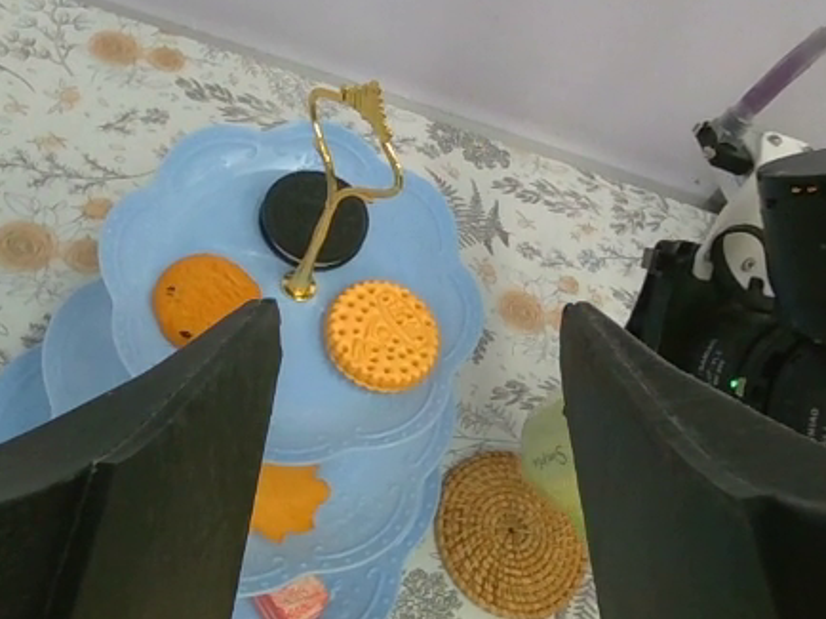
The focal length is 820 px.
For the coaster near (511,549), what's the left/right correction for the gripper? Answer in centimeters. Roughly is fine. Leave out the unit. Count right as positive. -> +5
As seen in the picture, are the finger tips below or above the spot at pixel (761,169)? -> below
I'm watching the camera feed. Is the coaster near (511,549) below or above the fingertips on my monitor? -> below
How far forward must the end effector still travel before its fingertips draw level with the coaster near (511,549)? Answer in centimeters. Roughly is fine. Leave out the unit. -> 9
